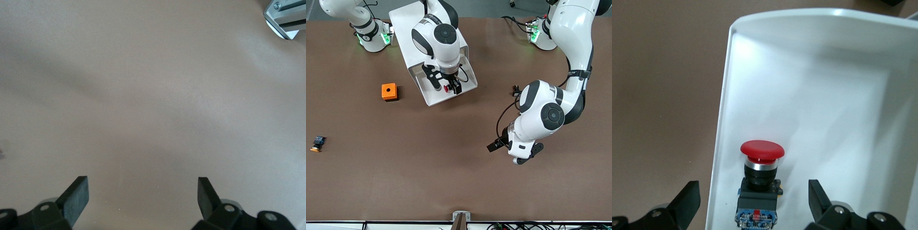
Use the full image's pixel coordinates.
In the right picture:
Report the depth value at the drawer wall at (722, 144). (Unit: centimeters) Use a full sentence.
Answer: Seen from the camera, the drawer wall at (722, 144) lies at a depth of 23.8 cm.
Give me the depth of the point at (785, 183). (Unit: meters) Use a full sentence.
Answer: The camera is separated from the point at (785, 183) by 0.247 m.
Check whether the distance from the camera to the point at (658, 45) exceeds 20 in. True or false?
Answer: false
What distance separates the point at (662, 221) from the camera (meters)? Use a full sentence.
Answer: The point at (662, 221) sits 0.097 m from the camera.
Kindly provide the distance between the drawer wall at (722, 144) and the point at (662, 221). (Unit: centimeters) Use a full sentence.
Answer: Between the drawer wall at (722, 144) and the point at (662, 221), the distance is 14.3 cm.
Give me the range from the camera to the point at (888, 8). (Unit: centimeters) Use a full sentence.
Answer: Seen from the camera, the point at (888, 8) lies at a depth of 30.7 cm.
